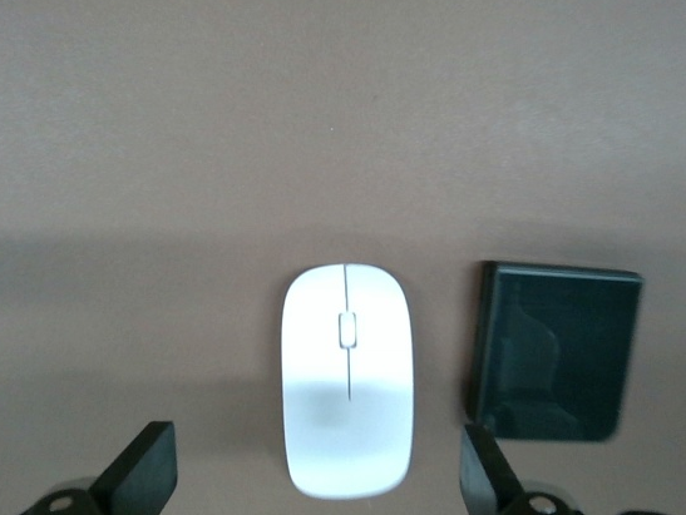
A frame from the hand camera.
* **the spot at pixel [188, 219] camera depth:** 8.4 in
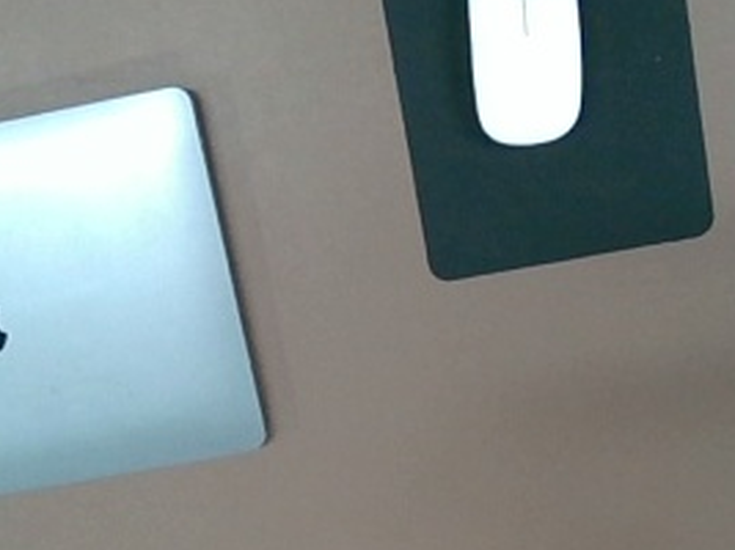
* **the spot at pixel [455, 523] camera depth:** 25.2 in
